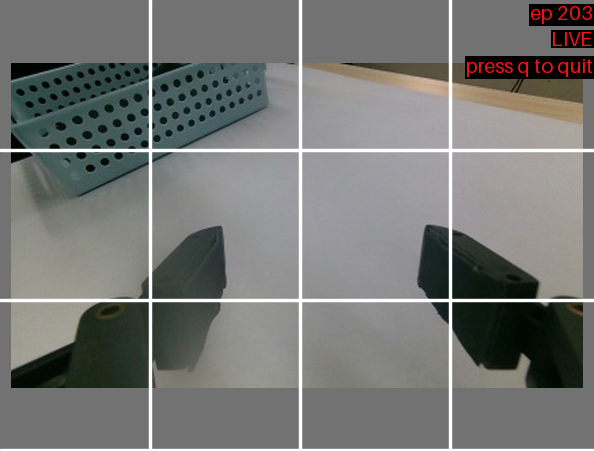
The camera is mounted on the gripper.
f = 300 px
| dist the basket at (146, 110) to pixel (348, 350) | 30.7 cm |
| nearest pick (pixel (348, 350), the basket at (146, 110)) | Pixel (348, 350) |
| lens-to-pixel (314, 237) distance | 22.7 cm |
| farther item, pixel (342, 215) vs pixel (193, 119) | Pixel (193, 119) |
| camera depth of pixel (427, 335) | 16.4 cm |
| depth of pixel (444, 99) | 36.1 cm |
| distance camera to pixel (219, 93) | 35.4 cm |
